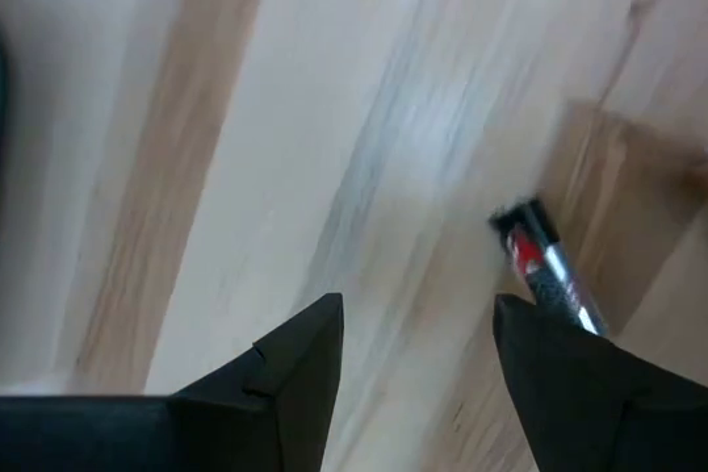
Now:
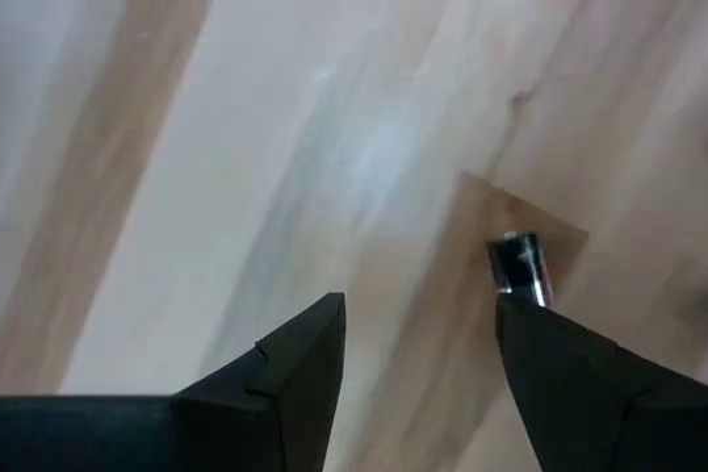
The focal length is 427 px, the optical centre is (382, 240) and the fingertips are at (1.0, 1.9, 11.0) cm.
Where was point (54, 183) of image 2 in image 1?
[137, 146]
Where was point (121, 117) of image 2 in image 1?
[196, 70]
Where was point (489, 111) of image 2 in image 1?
[603, 20]
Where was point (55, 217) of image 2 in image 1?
[140, 181]
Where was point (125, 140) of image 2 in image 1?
[201, 93]
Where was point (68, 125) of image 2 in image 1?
[146, 84]
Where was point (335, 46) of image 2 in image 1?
out of view
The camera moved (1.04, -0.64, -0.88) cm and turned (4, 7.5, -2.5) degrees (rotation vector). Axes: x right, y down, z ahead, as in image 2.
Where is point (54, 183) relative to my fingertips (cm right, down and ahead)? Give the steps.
In image 1: (137, 146)
Lens distortion: small
With the camera's turn undone = (137, 146) rotated by (-4, -7.5, 2.5) degrees = (65, 157)
Shift in y = 157 - 183 = -26 px
Pixels from centre = 157 - 240 = -83 px
Depth = (focal length * move down - pixels from centre * move ahead) / shift = (427 * (-0.64) - (-83) * (-0.88)) / (-26) = (-273.28 - 73.04) / (-26) = -346.32 / (-26) = 13.3 cm
Right of the camera ~ -10.4 cm
Down from the camera ~ -1.8 cm
From the fingertips = (right, down, depth) - fingertips = (-10.4, -1.8, 13.3) - (1.0, 1.9, 11.0) = (-11.4, -3.7, 2.3) cm
Between the fingers? no
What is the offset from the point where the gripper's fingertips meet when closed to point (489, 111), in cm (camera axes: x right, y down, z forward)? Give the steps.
In image 1: (603, 20)
Lens distortion: small
With the camera's turn undone = (603, 20) rotated by (-4, -7.5, 2.5) degrees = (539, 75)
Shift in x = 539 - 489 = 50 px
Pixels from centre = 539 - 382 = 157 px
Depth = (focal length * move right - pixels from centre * move ahead) / shift = (427 * 1.04 - 157 * (-0.88)) / 50 = (444.08 - (-138.16)) / 50 = 582.24 / 50 = 11.6 cm
Right of the camera = (x - centre x) * depth / focal length = (489 - 382) * 11.6 / 427 = 2.9 cm
Down from the camera = (y - centre y) * depth / focal length = (111 - 240) * 11.6 / 427 = -3.5 cm
From the fingertips = (right, down, depth) - fingertips = (2.9, -3.5, 11.6) - (1.0, 1.9, 11.0) = (1.9, -5.4, 0.6) cm
Between the fingers? no
